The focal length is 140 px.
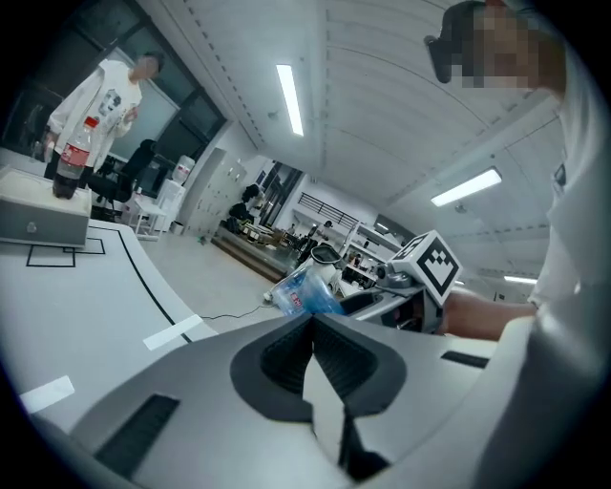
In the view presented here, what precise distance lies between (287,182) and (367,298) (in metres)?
7.105

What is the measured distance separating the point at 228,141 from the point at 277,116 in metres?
1.525

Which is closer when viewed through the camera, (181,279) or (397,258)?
(397,258)

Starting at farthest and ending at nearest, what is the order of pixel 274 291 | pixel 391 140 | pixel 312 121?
pixel 312 121, pixel 391 140, pixel 274 291

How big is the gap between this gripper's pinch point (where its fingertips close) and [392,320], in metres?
0.081

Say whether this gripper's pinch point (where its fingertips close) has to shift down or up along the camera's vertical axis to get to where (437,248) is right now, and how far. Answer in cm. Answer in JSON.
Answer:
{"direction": "up", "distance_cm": 4.8}

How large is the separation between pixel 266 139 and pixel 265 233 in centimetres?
269.5

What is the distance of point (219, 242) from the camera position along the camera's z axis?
291.8 centimetres

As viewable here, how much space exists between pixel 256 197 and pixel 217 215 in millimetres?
1728

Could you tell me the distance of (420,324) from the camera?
0.121m

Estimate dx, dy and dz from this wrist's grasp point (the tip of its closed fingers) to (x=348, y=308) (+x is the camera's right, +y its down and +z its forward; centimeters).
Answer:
(4.6, 3.4, 7.5)

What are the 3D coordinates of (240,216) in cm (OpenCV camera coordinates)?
(-197.8, -79.5, 384.0)

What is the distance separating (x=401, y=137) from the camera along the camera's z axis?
5.011ft

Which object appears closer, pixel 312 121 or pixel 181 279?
pixel 181 279

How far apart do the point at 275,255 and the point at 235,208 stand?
5.788 feet

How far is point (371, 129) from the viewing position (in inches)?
66.33

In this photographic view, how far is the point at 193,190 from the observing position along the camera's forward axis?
2.291m

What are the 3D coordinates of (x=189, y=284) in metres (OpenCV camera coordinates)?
(-1.295, 0.432, 1.266)

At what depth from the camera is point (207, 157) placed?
2.327m

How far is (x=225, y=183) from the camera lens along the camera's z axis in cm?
270.2

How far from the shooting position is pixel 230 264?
7.980ft

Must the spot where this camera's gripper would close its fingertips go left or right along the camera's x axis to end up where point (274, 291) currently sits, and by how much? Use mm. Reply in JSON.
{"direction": "left", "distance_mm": 48}

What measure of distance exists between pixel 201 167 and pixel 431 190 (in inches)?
173.11

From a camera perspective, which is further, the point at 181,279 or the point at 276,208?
the point at 276,208

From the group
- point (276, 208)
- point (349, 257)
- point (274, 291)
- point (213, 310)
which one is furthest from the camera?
point (276, 208)

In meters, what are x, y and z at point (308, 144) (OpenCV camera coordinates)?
(-0.017, -2.166, 2.777)

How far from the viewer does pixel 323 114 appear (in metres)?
1.751
